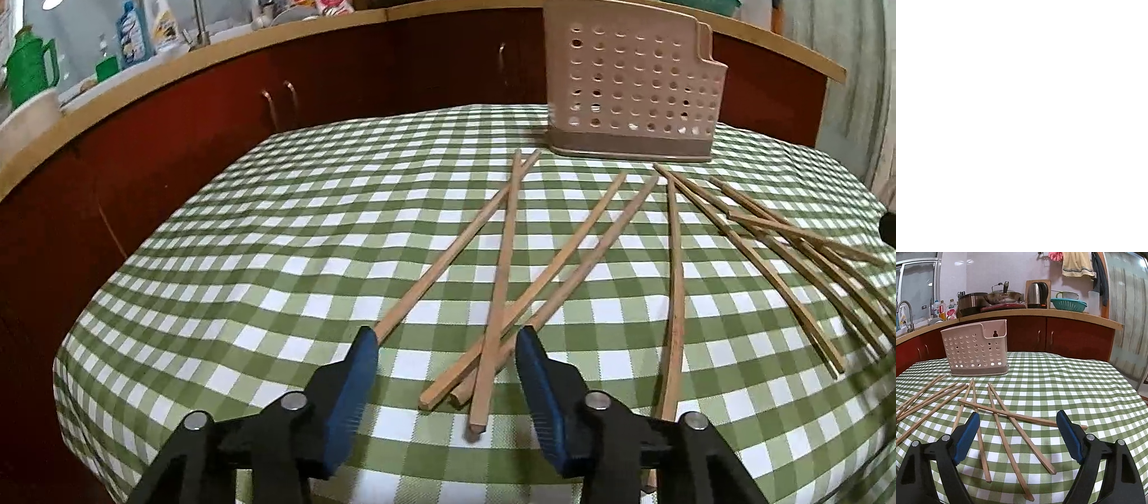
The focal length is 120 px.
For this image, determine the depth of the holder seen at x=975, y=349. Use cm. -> 28.3 cm.
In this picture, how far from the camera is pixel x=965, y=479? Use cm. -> 9.6 cm.
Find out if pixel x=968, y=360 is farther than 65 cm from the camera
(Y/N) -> N.
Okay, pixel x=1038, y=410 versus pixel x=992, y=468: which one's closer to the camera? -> Pixel x=992, y=468.
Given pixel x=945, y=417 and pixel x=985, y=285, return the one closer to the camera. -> Pixel x=945, y=417.
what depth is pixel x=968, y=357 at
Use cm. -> 29.3 cm.
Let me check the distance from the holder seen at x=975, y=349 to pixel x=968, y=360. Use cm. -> 4.0 cm.
